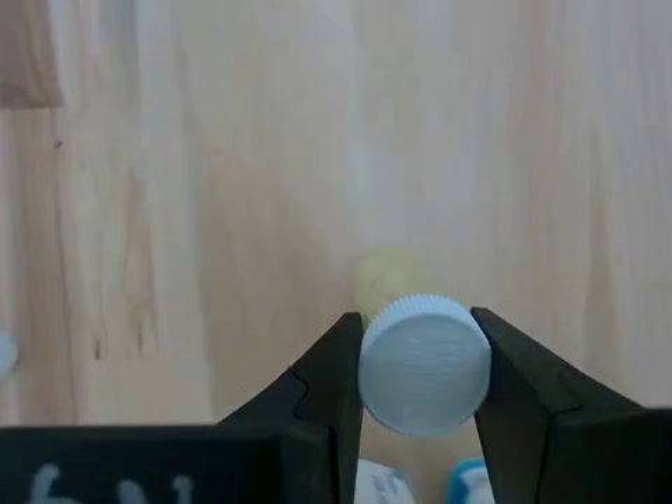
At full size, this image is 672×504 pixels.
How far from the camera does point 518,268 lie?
0.539ft

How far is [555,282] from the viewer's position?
16.5 cm

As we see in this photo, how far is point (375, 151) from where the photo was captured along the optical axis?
0.163 m

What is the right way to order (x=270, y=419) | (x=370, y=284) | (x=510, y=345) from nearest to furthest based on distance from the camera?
(x=270, y=419) → (x=510, y=345) → (x=370, y=284)

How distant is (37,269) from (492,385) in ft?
1.008

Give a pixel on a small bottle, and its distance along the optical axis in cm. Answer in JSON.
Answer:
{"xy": [422, 360], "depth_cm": 8.3}

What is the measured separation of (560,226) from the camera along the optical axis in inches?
6.51

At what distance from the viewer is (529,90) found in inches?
6.55

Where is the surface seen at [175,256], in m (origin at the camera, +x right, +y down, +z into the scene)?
(-0.104, 0.003, 0.302)

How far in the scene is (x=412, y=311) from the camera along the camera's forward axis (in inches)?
3.33

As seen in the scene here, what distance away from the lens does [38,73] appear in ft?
0.991

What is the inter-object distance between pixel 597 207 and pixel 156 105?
0.883ft

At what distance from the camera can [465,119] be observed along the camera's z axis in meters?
0.165

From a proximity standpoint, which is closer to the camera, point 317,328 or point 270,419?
point 270,419

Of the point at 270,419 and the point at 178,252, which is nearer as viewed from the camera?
the point at 270,419

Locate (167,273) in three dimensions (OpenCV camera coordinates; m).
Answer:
(-0.109, 0.014, 0.302)

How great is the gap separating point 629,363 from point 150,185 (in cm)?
28.3

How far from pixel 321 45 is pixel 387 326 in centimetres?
11.9
